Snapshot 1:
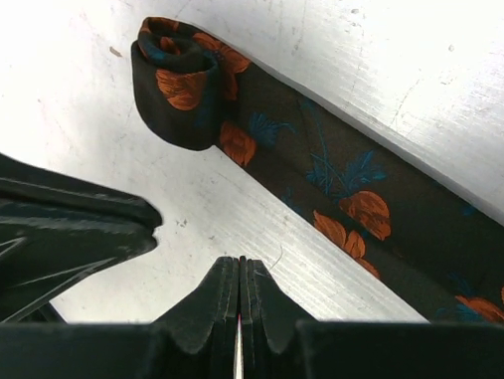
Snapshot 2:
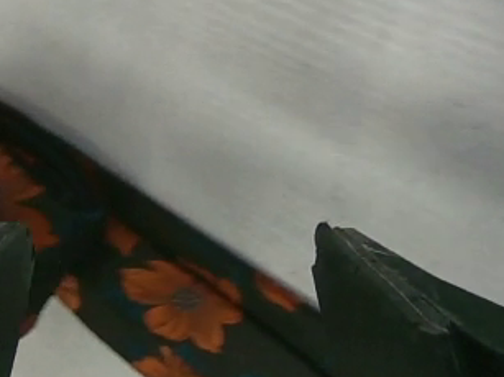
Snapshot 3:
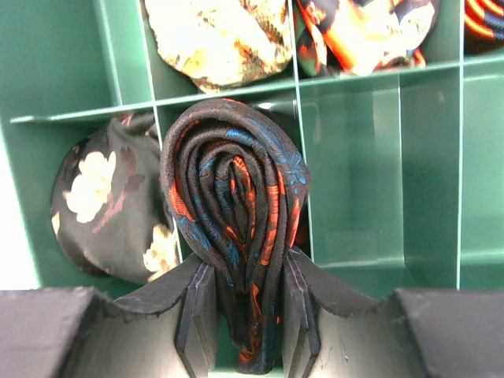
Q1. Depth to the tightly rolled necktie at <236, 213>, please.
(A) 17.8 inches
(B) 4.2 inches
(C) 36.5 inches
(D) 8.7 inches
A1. B

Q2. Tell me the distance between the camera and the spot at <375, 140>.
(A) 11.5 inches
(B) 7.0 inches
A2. B

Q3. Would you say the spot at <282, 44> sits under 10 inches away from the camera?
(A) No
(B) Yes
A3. B

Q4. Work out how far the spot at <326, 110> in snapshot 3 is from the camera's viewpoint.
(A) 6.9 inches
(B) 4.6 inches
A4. A

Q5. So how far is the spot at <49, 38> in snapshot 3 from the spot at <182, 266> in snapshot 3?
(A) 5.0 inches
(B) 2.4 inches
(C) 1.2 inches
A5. A

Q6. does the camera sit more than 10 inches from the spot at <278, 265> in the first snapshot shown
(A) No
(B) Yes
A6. A

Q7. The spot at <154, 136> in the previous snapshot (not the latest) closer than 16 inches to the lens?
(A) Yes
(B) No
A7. A

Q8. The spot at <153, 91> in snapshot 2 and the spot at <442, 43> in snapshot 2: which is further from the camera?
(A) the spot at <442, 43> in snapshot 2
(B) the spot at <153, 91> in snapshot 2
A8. B

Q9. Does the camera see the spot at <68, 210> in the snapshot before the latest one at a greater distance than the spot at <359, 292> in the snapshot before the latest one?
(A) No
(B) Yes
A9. B

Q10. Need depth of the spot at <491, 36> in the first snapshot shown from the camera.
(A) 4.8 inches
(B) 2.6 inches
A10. A

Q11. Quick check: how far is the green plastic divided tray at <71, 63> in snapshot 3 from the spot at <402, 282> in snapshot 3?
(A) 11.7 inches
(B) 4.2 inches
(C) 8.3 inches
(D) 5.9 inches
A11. C

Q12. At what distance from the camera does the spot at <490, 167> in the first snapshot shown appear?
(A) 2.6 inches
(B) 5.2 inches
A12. B

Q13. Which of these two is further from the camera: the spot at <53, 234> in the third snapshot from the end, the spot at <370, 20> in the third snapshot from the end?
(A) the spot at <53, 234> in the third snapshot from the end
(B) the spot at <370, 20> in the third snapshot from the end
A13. B

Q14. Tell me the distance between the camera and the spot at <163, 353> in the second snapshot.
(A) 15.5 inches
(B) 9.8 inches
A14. B

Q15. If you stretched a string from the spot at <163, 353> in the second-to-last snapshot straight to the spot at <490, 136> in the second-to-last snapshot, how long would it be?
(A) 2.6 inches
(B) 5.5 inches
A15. B

